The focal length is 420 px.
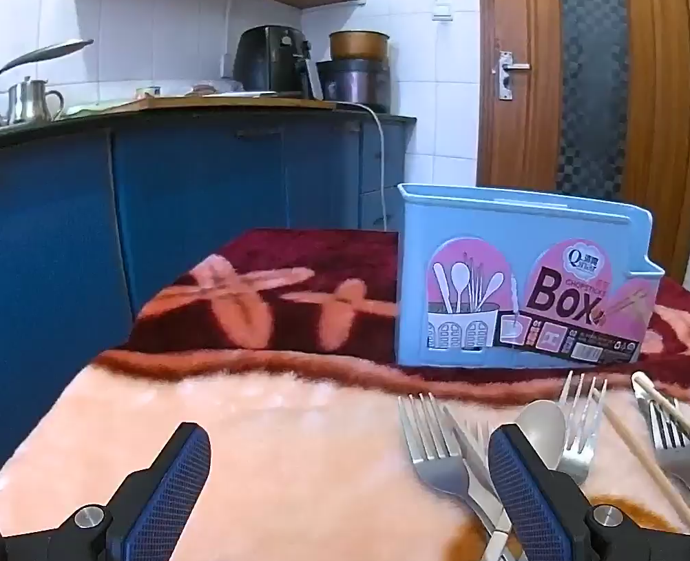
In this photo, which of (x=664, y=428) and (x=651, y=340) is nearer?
(x=664, y=428)

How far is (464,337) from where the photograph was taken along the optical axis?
0.831 ft

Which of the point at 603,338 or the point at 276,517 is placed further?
the point at 603,338

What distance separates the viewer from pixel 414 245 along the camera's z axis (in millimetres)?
241

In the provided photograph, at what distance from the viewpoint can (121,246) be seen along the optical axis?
0.651 meters

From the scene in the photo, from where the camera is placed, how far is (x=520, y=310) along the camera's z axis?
242 mm

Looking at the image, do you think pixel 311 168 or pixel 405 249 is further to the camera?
pixel 311 168

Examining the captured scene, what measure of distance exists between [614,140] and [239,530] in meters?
1.563

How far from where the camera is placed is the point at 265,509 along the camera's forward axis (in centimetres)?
15.2

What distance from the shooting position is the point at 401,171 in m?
1.641

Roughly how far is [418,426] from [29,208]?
59.9cm

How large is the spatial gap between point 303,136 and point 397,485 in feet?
3.239

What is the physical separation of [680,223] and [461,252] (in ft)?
4.849

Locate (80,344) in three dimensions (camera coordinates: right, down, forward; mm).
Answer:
(-438, 98, 601)

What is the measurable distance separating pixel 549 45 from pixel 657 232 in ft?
2.485

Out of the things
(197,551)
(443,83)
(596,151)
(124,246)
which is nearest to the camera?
(197,551)

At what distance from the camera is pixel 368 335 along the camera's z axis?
0.971ft

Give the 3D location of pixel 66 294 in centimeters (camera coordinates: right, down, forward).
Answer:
(-43.8, 1.4, 56.7)

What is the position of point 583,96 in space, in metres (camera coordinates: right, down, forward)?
(0.812, -0.651, 1.204)

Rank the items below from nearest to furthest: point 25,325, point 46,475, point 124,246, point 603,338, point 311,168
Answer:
point 46,475, point 603,338, point 25,325, point 124,246, point 311,168

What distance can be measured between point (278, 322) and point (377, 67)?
1374 mm

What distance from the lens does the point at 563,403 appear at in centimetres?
21.0

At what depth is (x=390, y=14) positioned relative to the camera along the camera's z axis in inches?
58.32
